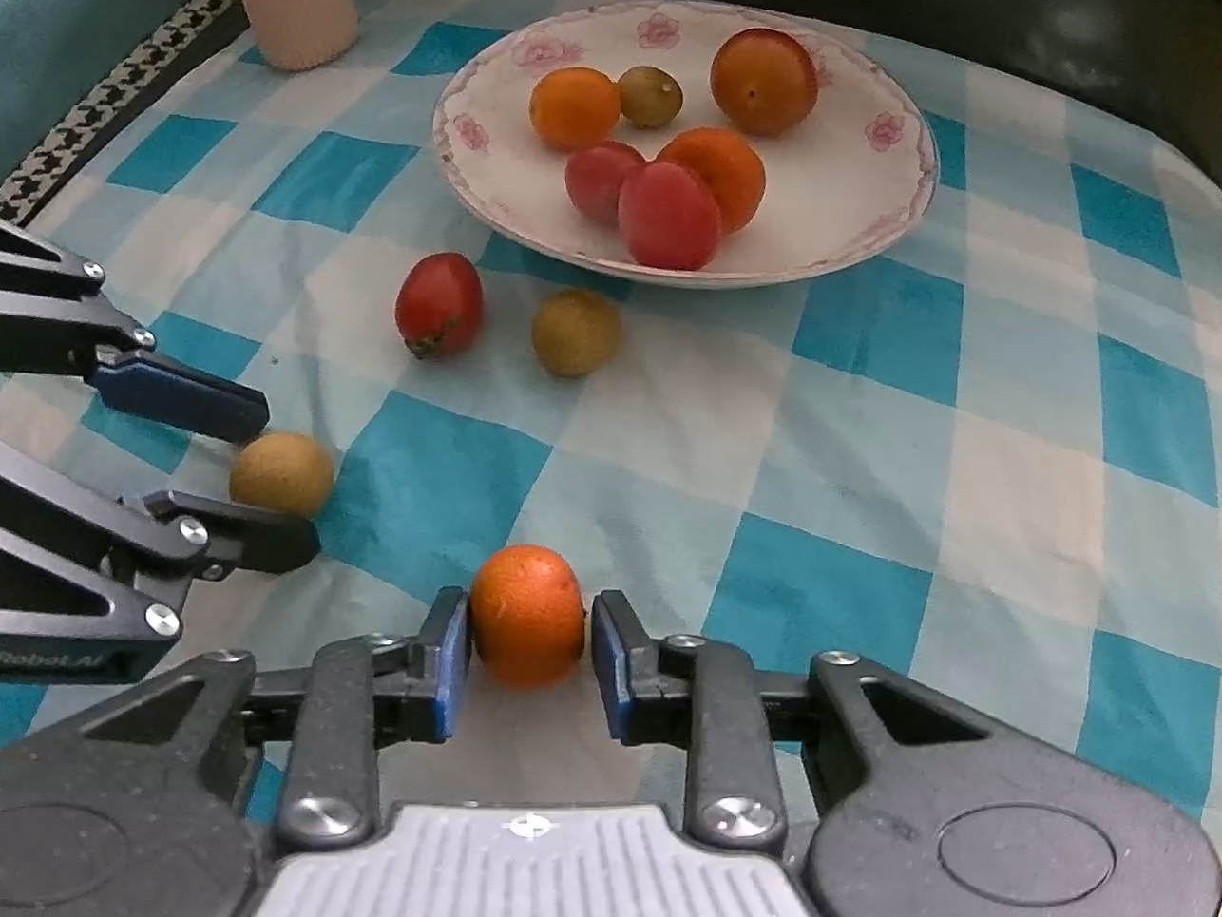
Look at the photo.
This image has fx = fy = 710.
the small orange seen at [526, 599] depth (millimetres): 133
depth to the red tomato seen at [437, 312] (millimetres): 201
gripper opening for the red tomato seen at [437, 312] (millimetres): 26
